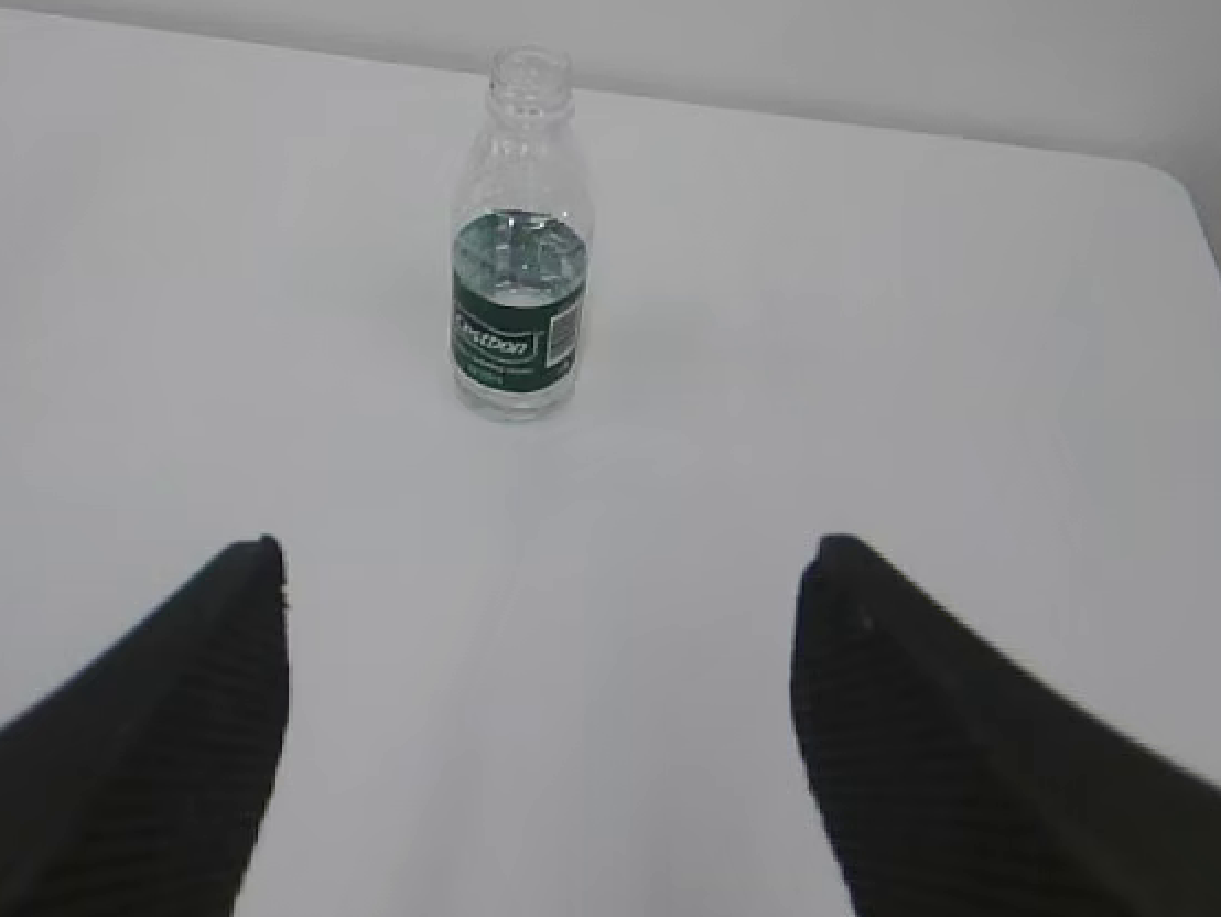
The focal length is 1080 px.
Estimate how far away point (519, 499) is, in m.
0.464
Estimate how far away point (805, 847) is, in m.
0.369
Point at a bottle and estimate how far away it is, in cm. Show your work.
Location: (523, 212)
Edges: (452, 233), (591, 233)
Size in the image = 591 - 452 = 139 px
Physical size ≈ 5.6 cm
Distance = focal length · physical size / size in the image = 1080 · 5.6 / 139 = 43.5 cm
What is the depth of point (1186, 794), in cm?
7.1
